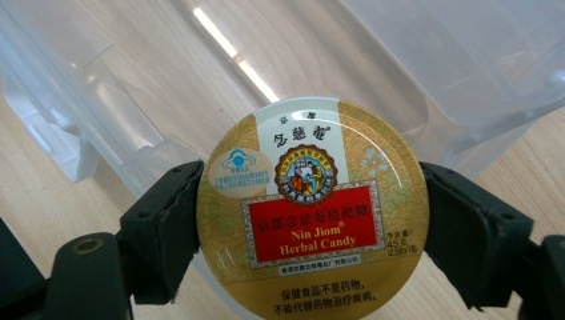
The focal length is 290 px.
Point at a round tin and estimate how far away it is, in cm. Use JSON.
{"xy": [312, 211], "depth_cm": 7.8}
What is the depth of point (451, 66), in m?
0.234
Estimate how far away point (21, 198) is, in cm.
21.3
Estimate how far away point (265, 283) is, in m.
0.078
